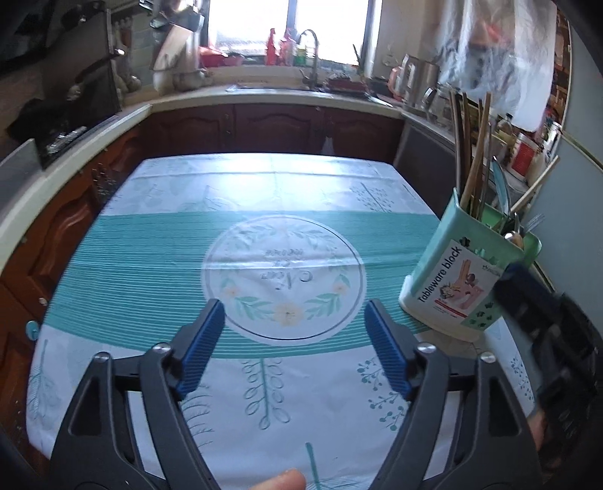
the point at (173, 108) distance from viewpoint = 81.2 cm
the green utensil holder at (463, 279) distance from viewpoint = 20.3 cm
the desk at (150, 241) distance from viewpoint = 32.2 cm
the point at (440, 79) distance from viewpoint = 96.1 cm
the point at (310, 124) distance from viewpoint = 106.9 cm
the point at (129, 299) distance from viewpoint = 24.2 cm
